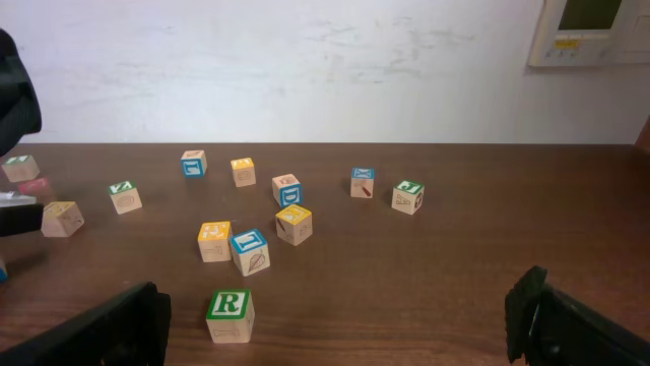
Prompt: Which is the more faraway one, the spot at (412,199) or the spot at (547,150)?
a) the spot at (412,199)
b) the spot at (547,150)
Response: b) the spot at (547,150)

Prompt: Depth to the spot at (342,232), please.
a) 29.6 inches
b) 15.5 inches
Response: b) 15.5 inches

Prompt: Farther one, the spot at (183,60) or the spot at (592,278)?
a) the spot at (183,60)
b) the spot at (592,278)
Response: a) the spot at (183,60)

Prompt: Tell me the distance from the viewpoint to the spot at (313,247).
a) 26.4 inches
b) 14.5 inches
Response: b) 14.5 inches

